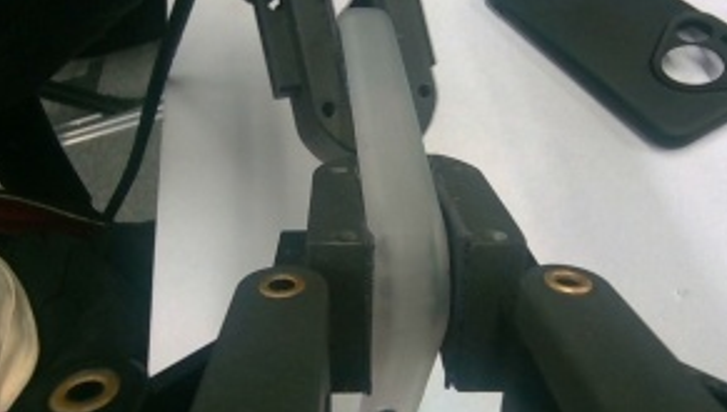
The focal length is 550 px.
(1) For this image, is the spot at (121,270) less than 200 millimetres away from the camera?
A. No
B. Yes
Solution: A
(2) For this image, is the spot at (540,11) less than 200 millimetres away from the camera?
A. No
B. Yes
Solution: A
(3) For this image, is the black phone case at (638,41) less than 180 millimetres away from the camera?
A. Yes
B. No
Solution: B
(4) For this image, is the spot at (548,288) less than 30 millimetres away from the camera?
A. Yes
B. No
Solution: B
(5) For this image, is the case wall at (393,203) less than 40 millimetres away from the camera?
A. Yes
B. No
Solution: B
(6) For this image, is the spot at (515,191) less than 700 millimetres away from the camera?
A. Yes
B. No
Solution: A
